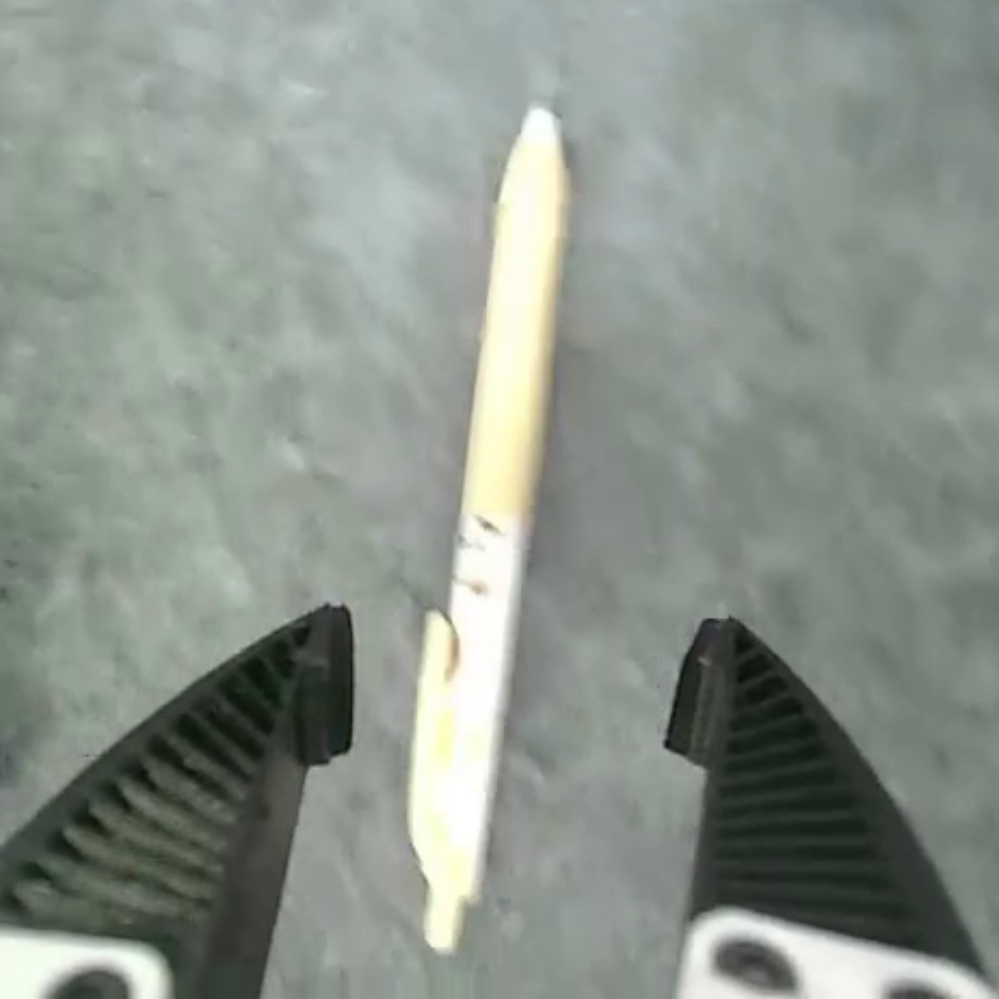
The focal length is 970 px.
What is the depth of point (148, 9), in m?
0.172
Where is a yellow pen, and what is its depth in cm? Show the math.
Position in the image: (485, 526)
Endpoints: (427, 942), (544, 106)
Span in pixels = sqrt((544 - 427)^2 + (942 - 106)^2) = 844 px
Real span: about 15.2 cm
Distance = focal length * real span / span in pixels = 970 * 15.2 / 844 = 17.5 cm
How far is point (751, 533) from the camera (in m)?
0.177
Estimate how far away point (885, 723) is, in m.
0.179
